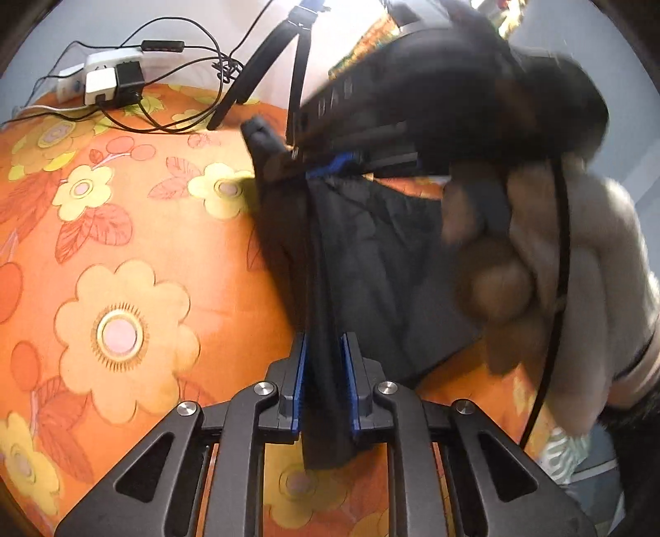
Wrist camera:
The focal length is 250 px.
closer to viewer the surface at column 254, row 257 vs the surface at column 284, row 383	the surface at column 284, row 383
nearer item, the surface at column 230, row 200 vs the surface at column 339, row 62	the surface at column 230, row 200
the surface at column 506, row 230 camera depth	7.5cm
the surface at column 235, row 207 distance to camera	20.8cm
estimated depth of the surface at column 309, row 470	13.0cm
